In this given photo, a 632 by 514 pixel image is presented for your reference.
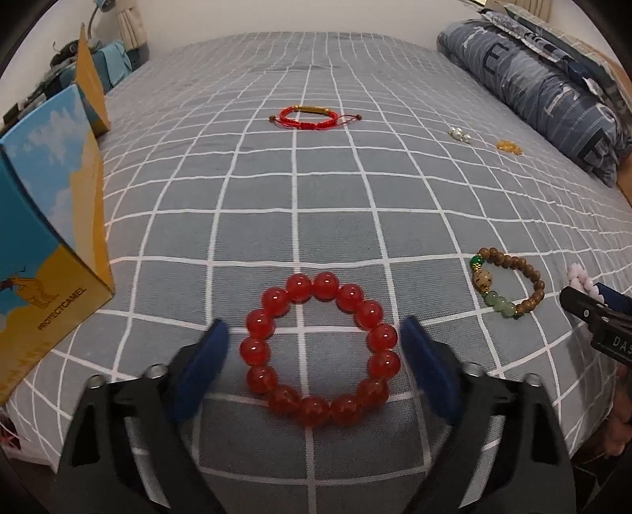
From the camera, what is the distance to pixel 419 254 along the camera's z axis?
0.130m

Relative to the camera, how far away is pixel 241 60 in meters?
0.527

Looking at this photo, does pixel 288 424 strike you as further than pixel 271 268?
No

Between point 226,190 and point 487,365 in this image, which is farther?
point 226,190

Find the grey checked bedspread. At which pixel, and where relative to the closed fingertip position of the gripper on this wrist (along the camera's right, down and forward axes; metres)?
(316, 189), offset (0.002, -0.081, 0.027)

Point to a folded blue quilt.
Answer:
(553, 87)

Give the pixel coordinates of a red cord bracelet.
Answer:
(312,116)

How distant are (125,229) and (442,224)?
0.219 metres

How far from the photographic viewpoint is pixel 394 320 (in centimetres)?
11.1

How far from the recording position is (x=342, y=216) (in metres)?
0.145

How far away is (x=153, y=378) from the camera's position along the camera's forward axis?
0.197ft

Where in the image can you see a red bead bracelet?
[381, 338]

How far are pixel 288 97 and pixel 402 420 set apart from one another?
0.355 meters

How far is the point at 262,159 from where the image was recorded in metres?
0.178

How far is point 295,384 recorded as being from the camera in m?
0.094

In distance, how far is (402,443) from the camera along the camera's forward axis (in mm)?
75

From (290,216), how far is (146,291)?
96mm

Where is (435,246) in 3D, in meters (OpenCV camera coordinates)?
(0.073, -0.008, 0.133)

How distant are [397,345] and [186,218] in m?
0.143

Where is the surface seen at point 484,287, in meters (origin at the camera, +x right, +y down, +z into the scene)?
(0.098, 0.016, 0.114)
